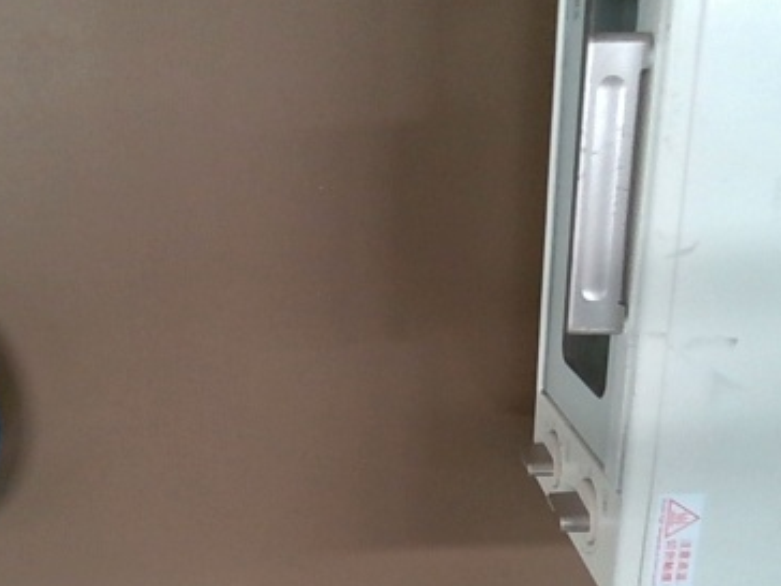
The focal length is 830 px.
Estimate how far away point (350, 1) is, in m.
0.519
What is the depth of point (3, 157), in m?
0.543
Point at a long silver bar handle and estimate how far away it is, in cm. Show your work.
Location: (619, 54)
Endpoints: (589, 332), (620, 33)
Apparent size = sqrt((620 - 589)**2 + (332 - 33)**2) = 301 px
True size ~ 13.3 cm
Depth = focal length * true size / apparent size = 830 * 13.3 / 301 = 36.7 cm
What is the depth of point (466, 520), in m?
0.639
